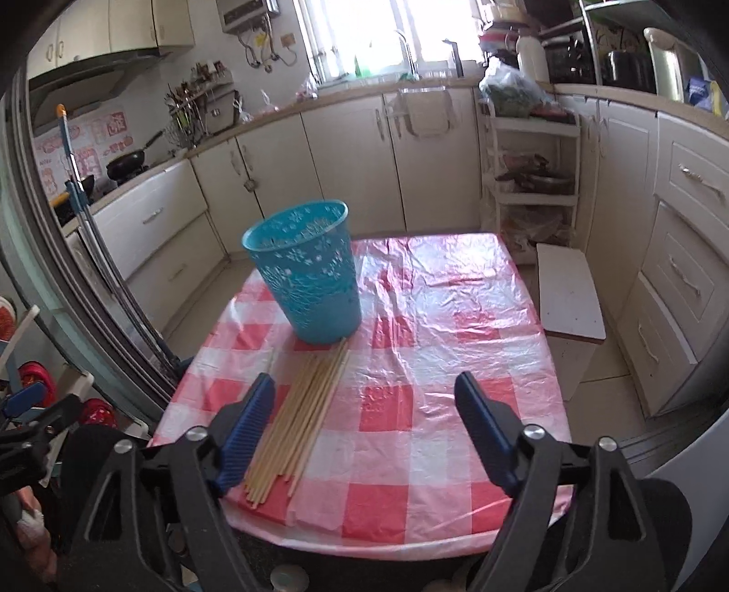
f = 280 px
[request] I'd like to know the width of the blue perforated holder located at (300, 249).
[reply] 10.4cm, roughly.
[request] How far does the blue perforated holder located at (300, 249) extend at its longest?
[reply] I'd put the blue perforated holder located at (300, 249) at 19.3cm.
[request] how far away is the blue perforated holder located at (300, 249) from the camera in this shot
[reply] Maybe 27.3cm.
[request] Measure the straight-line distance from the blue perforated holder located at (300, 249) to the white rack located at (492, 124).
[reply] The distance is about 84.1cm.
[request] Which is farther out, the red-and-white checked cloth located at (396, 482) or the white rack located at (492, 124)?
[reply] Probably the white rack.
